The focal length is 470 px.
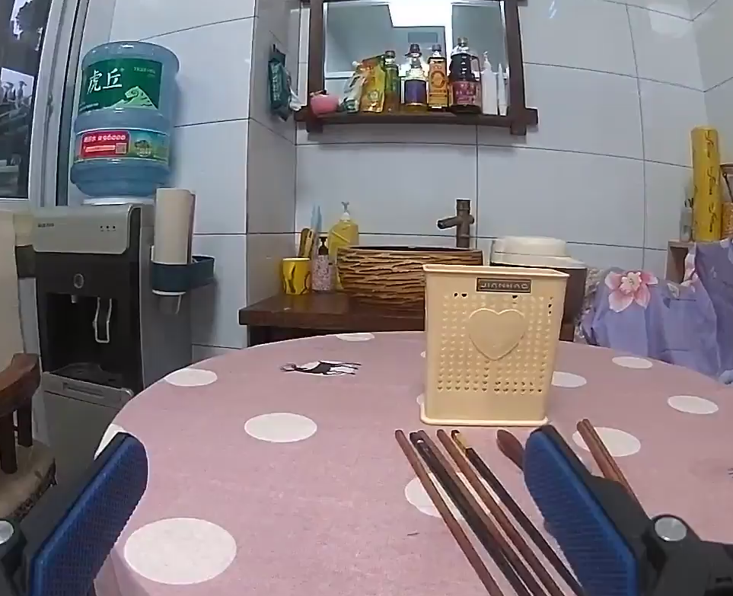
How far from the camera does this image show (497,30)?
1354 mm

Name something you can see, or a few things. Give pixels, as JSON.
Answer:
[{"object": "water bottle", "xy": [126, 122]}]

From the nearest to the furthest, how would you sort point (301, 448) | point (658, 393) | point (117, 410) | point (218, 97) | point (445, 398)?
point (301, 448) < point (445, 398) < point (658, 393) < point (117, 410) < point (218, 97)

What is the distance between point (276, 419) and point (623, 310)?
33.18 inches

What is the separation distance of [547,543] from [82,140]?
3.764 ft

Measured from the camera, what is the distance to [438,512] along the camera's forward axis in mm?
299

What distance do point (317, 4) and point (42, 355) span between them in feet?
4.595

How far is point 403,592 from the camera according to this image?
21.8 centimetres

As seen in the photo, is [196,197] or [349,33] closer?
[196,197]

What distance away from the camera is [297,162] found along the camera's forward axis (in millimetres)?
1502

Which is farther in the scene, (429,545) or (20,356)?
(20,356)

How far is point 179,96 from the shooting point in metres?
1.114

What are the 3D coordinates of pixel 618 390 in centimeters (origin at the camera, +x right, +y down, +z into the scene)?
(33.4, 12.0, 54.5)

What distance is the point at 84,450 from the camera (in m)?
0.970

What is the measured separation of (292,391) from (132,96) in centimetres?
81.8

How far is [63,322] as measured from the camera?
96.0 cm

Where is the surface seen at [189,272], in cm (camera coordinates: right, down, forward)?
(-39.0, -5.6, 97.8)

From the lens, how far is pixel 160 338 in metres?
1.033
